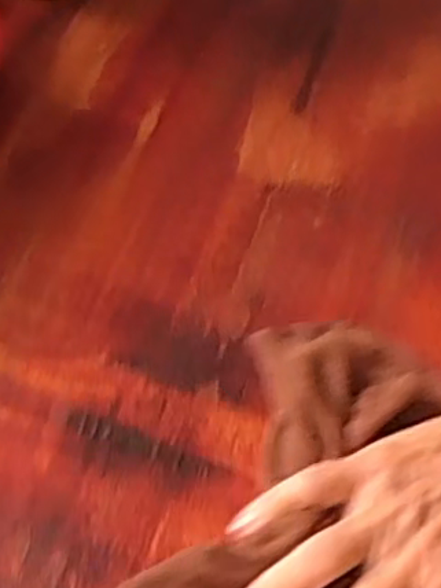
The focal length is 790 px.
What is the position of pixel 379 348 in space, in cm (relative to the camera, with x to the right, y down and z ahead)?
(8.1, 2.7, 40.5)

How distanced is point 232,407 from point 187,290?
0.069m

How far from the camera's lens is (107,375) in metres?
0.388

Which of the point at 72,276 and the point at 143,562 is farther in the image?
the point at 72,276

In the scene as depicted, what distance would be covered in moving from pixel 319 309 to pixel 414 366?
5.5 cm

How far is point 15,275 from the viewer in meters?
0.415

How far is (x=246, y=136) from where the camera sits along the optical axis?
48.1 cm

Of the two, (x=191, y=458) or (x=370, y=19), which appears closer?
(x=191, y=458)

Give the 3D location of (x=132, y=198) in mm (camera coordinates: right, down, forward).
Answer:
(-50, -55, 449)

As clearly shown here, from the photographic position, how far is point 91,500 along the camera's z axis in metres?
0.355

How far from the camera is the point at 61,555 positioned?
34.2 cm

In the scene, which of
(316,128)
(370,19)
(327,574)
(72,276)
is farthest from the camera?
(370,19)

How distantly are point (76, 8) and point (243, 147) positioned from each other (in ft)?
0.517

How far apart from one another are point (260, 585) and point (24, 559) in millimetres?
99

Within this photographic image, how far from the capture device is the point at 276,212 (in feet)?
1.475

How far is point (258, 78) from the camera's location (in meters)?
0.510

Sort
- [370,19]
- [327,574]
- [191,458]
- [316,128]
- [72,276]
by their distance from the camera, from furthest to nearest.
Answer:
[370,19], [316,128], [72,276], [191,458], [327,574]

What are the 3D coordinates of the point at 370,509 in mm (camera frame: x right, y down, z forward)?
(62, 89, 339)

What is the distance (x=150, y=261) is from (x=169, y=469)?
113 millimetres

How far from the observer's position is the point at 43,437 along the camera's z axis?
0.370 m

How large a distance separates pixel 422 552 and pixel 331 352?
9.8 centimetres

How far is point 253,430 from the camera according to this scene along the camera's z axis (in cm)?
37.7

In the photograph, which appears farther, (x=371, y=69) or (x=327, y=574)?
(x=371, y=69)
